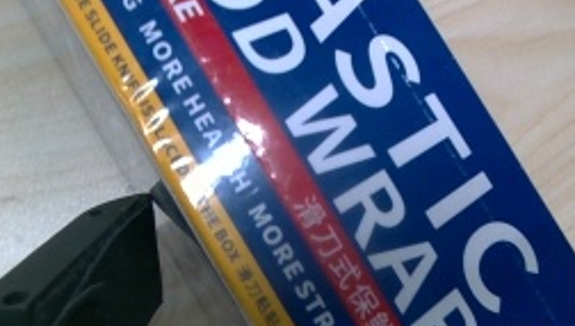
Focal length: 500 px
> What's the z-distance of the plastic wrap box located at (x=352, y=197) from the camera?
69 mm
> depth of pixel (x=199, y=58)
70 mm
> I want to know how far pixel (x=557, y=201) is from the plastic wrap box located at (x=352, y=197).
101 mm
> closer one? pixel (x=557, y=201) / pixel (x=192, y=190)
Pixel (x=192, y=190)
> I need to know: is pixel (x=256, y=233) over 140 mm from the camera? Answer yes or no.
No
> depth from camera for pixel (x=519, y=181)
77 mm
